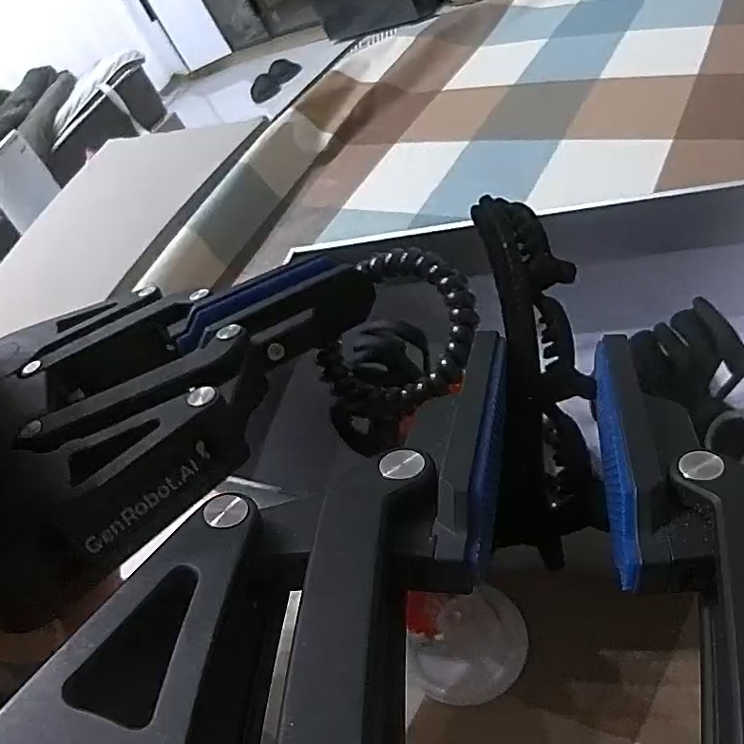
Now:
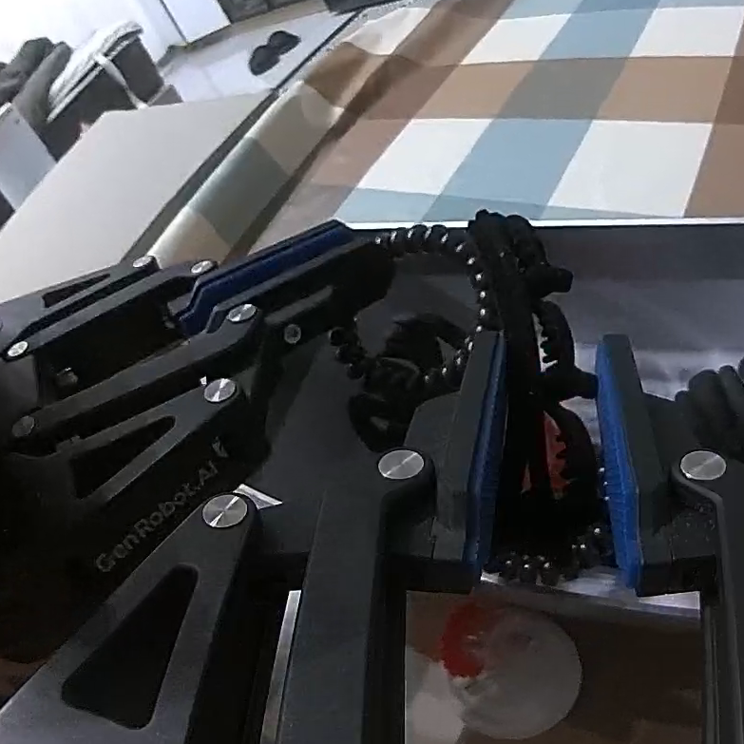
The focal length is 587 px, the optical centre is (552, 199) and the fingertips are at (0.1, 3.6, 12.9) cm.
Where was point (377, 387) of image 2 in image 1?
[355, 400]
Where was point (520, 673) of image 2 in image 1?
[474, 638]
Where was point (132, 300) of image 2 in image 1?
[135, 324]
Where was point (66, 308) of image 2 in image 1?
[76, 332]
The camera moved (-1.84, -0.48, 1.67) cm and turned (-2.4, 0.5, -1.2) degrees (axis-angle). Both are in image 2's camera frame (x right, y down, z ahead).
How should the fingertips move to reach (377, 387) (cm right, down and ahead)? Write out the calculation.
Match in image 1: (355, 400)
Lens distortion: too large to triangulate
Depth by eye: about 15.6 cm
Right of the camera: about -5.0 cm
Down from the camera: about 5.3 cm
Offset = (right, down, depth) - fingertips = (-5.0, 5.3, 15.6) - (0.1, 3.6, 12.9) = (-5.1, 1.7, 2.7) cm
Is that point where the fingertips would close? no
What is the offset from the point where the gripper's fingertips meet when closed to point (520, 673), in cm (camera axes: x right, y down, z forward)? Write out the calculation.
Match in image 1: (474, 638)
Lens distortion: too large to triangulate
Depth by eye: about 12.4 cm
Right of the camera: about -0.9 cm
Down from the camera: about 13.2 cm
Offset = (right, down, depth) - fingertips = (-0.9, 13.2, 12.4) - (0.1, 3.6, 12.9) = (-1.0, 9.6, -0.5) cm
Is that point where the fingertips would close? no
